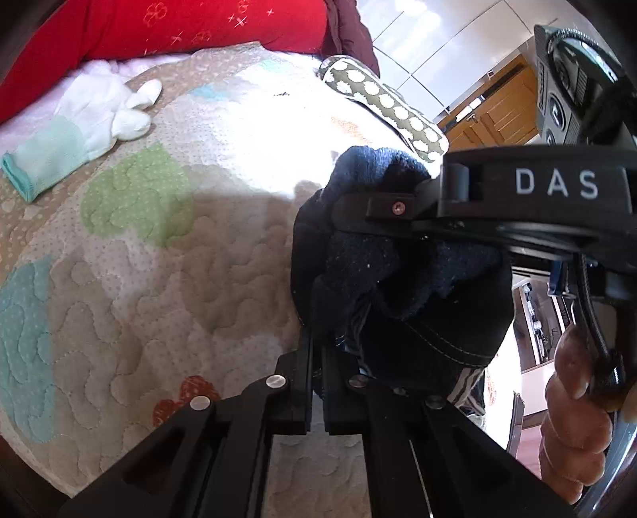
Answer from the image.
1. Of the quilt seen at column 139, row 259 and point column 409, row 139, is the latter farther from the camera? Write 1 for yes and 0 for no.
1
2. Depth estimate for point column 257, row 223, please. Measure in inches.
6.9 inches or so.
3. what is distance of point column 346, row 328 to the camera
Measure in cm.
Around 11.2 centimetres.
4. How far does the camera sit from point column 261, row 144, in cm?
It's 21.4 centimetres away.
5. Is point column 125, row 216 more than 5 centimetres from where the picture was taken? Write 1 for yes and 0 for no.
1
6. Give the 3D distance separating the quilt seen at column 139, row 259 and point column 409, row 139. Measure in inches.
Roughly 26.4 inches.
